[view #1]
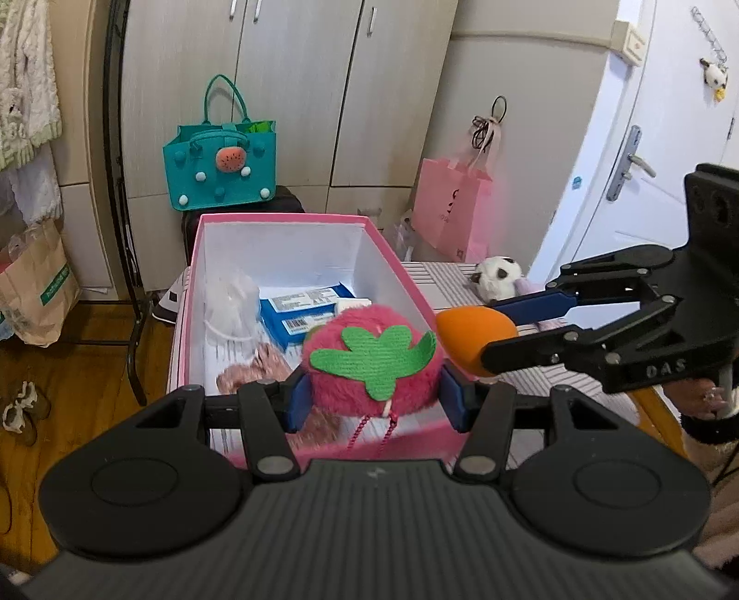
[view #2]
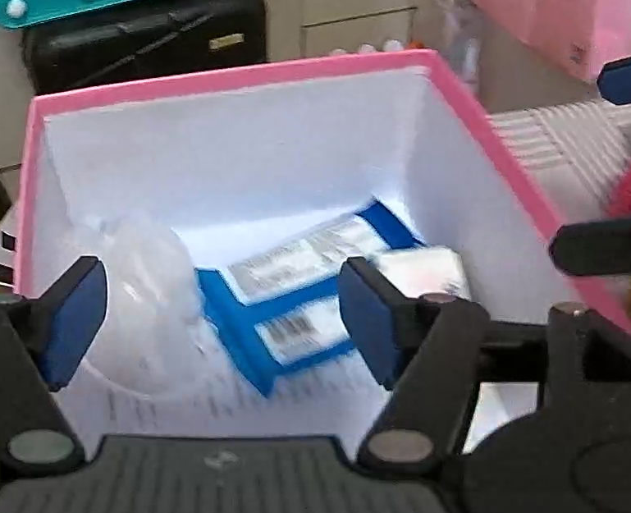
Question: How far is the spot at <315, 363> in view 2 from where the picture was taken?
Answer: 11.4 inches

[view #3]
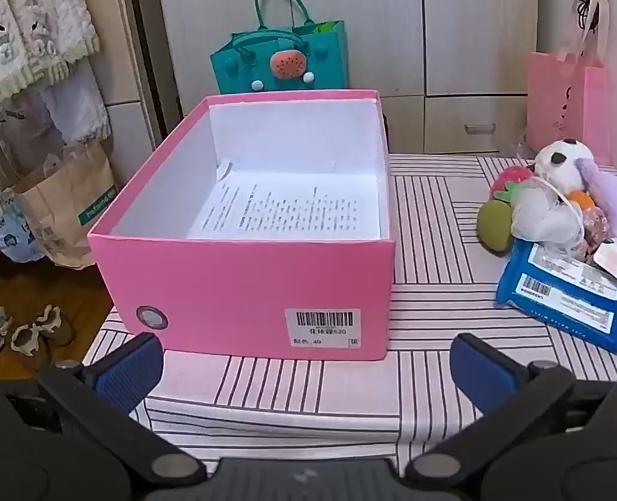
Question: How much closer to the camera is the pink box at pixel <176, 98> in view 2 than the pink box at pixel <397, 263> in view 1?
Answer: 3.0 inches

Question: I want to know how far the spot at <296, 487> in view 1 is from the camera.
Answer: 2.0 inches

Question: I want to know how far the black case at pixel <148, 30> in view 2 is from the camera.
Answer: 29.5 inches

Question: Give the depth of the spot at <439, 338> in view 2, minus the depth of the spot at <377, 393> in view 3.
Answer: -7.7 inches

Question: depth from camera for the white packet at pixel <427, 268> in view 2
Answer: 11.9 inches

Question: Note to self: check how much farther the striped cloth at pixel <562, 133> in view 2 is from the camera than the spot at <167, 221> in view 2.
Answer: 4.1 inches

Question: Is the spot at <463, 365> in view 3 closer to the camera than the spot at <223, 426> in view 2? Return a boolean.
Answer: true

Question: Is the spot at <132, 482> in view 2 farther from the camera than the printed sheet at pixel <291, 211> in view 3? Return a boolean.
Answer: false

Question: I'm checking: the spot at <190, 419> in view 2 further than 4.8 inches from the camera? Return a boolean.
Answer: true

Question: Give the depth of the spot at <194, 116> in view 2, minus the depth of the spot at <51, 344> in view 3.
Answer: -36.4 inches

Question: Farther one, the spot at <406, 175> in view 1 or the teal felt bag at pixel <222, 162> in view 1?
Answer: the spot at <406, 175> in view 1

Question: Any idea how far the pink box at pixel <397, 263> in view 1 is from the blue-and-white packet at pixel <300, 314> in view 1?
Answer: 4.9 inches

